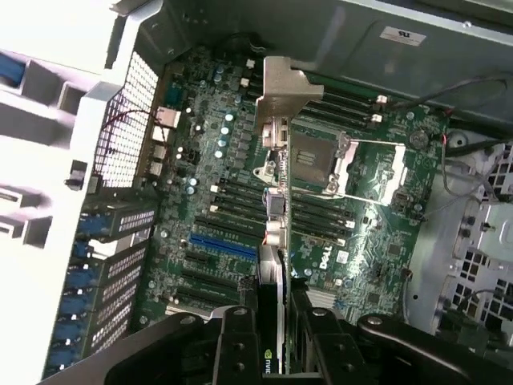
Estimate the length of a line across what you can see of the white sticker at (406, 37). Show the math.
Physical size ≈ 3.0 cm
Opposite edges: (382, 31), (422, 41)
Size in pixels = √((422 − 382)² + (41 − 31)²) = 41 px
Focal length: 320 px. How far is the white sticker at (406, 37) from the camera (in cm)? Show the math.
Depth = focal length × physical size / size in pixels = 320 × 3.0 / 41 = 23.4 cm
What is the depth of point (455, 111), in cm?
33.4
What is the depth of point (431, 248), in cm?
35.9
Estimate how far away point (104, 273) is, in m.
0.250
